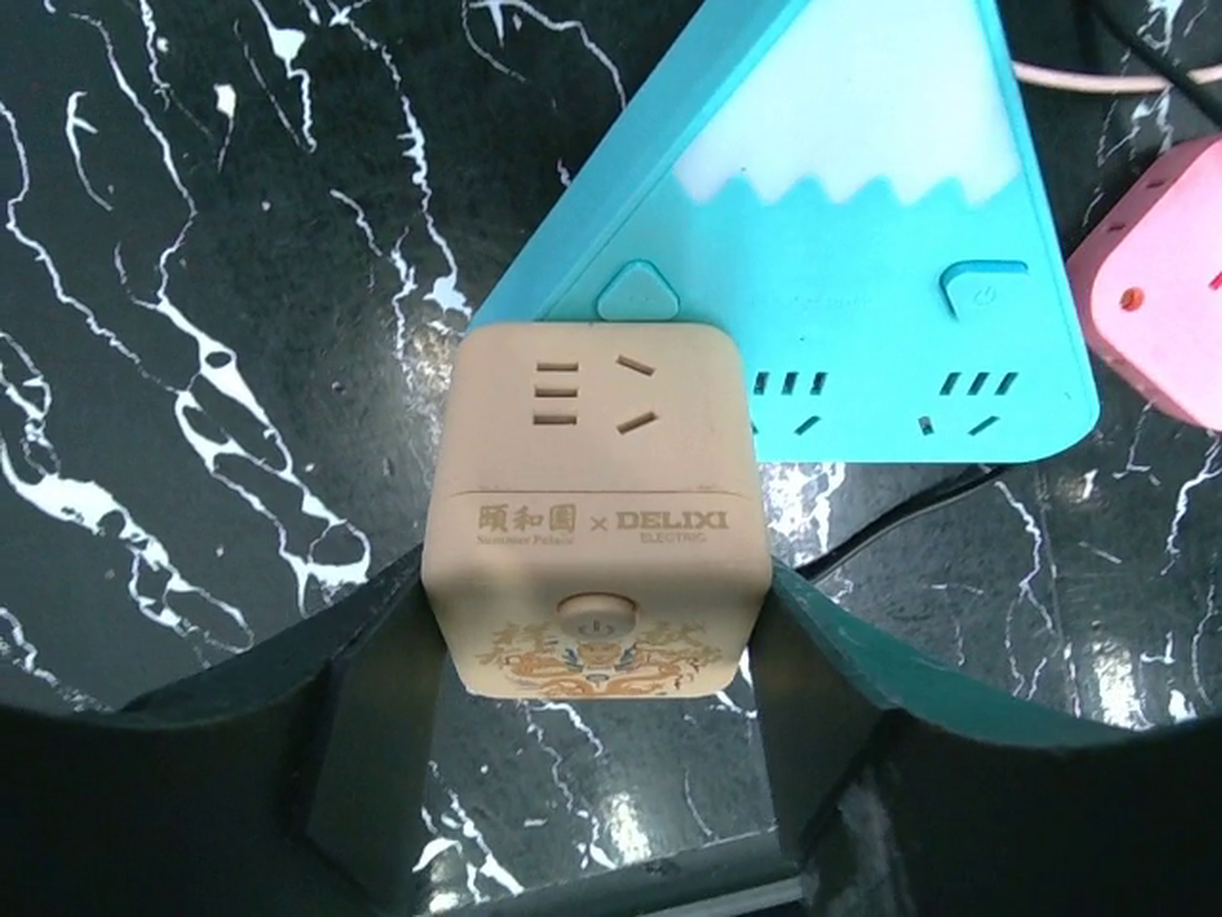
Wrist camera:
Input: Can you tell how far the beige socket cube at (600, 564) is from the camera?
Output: 11.5 centimeters
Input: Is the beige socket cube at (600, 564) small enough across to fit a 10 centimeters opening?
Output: yes
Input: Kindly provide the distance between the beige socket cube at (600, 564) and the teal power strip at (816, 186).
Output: 7.5 centimeters
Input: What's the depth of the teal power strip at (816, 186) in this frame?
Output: 12.9 centimeters
